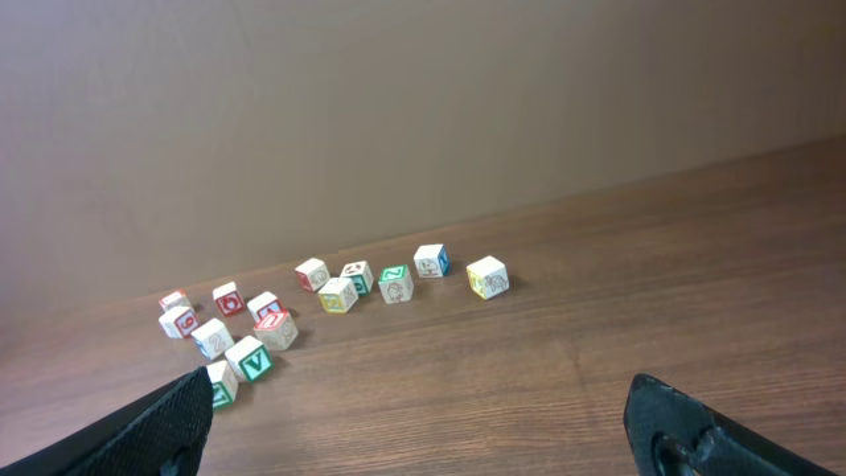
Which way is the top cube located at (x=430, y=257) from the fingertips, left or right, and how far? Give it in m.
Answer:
It's 0.010 m to the right.
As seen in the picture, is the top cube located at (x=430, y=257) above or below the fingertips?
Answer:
The top cube located at (x=430, y=257) appears above the fingertips in the picture.
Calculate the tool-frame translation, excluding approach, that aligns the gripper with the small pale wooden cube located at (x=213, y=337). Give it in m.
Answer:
Shift 0.231 m to the left and 0.228 m down.
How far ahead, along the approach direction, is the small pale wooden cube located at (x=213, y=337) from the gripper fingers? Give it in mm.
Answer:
311 mm in the pointing direction.
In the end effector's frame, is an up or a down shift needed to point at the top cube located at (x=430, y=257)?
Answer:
For pointing at the top cube located at (x=430, y=257), the required vertical shift in the gripper frame is down.
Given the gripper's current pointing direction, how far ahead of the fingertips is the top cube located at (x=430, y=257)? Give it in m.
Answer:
That'd be 0.371 m.
